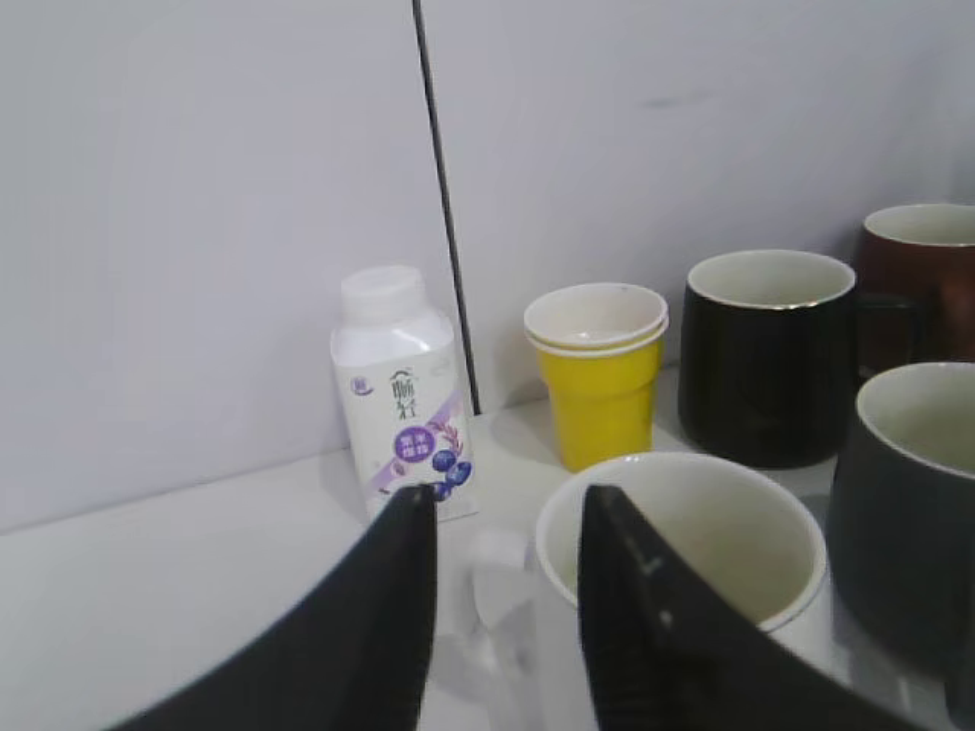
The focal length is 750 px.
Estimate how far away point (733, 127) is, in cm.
44.6
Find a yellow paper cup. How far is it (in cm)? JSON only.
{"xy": [600, 389], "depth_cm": 36.0}
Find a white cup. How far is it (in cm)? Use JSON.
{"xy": [733, 521], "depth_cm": 23.9}
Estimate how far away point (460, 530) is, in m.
0.365
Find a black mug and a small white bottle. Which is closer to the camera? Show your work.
Black mug: pixel (902, 506), depth ≈ 24.7 cm
Small white bottle: pixel (393, 351), depth ≈ 33.6 cm
Depths: 24.7 < 33.6
Answer: black mug
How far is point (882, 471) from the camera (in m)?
0.252
